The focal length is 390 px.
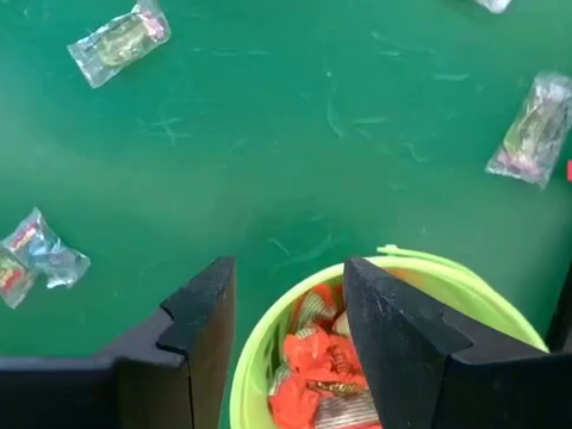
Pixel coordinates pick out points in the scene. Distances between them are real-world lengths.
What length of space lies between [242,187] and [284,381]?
140mm

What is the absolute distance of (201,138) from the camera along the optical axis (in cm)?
29.7

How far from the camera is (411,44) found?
0.942 ft

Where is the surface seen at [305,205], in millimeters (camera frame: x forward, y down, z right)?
(294, -7, 14)

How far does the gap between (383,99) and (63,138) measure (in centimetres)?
25.2

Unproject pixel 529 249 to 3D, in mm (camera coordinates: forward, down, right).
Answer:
(285, 25, 173)

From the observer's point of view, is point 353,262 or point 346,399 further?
point 346,399

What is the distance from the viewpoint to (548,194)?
28.4 centimetres

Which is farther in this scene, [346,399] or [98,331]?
[98,331]

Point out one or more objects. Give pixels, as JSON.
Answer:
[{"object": "lime green plastic cup", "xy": [406, 268]}]

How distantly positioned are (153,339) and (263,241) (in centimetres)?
23.4

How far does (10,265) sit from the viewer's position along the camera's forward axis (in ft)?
0.994

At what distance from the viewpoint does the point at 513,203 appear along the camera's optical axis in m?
0.285

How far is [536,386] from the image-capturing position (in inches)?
1.76

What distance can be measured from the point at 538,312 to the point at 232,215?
0.231m

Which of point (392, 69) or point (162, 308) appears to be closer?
point (162, 308)

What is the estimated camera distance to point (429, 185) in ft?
0.946

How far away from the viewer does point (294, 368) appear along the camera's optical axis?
232mm
